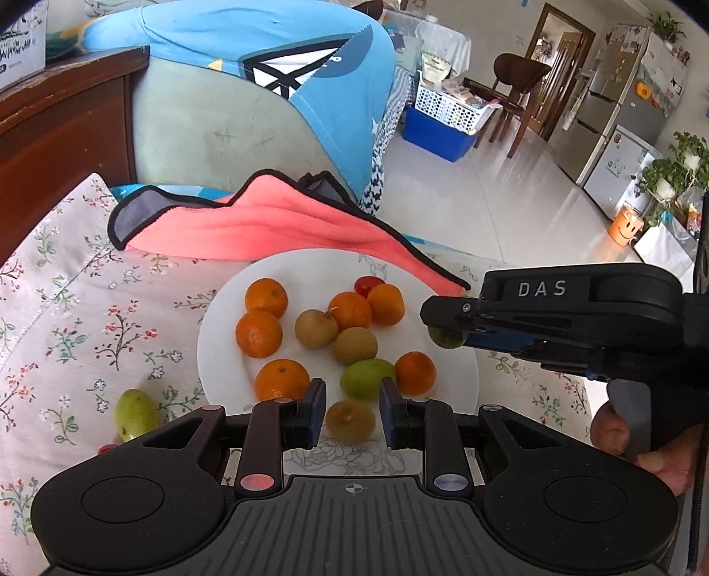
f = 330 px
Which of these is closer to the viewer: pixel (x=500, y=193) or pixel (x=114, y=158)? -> Pixel (x=114, y=158).
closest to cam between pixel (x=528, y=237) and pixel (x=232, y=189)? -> Pixel (x=232, y=189).
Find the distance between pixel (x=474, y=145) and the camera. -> 2.0 meters.
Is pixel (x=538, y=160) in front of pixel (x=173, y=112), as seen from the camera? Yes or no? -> No.
